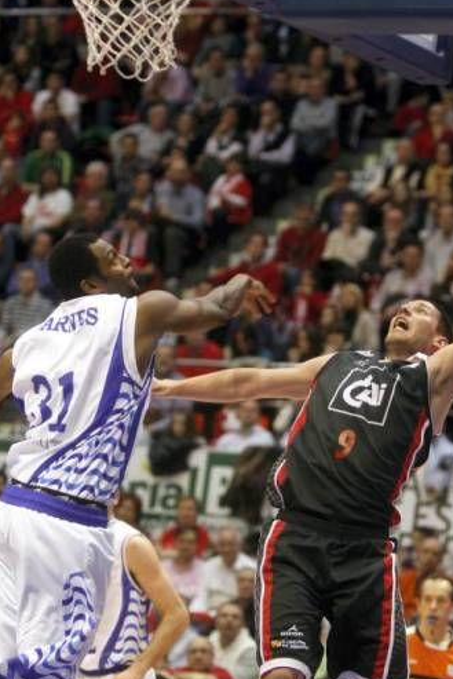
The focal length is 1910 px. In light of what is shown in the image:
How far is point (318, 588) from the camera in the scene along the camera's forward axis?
7222mm

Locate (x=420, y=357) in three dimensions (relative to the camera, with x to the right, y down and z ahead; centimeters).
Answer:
(77, 7, 756)

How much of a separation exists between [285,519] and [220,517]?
8.80 m

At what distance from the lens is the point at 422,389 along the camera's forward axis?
746 centimetres

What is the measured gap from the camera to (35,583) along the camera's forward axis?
6.82 metres

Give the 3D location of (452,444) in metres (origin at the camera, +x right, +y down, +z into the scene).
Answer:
(1.84, 0.85, 15.59)

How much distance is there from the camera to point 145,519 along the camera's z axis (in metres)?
16.6

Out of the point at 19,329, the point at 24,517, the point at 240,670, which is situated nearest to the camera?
the point at 24,517

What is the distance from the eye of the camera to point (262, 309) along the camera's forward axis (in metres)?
7.23

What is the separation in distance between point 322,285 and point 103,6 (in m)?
8.20

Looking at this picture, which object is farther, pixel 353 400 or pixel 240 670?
pixel 240 670

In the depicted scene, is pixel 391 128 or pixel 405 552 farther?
pixel 391 128

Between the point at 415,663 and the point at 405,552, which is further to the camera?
the point at 405,552

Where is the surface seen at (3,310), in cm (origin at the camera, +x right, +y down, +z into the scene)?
(-220, -28, 1899)

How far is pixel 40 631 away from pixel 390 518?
1.49m

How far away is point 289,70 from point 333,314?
508cm

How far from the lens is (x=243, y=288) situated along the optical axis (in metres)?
7.20

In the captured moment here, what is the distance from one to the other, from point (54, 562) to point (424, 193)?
12018 mm

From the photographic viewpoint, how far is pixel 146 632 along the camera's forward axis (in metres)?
9.72

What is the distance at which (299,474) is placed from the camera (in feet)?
24.4

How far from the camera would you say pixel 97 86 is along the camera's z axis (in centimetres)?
2242

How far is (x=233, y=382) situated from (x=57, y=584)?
1.26 m

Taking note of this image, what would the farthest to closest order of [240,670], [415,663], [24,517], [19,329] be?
[19,329] → [240,670] → [415,663] → [24,517]
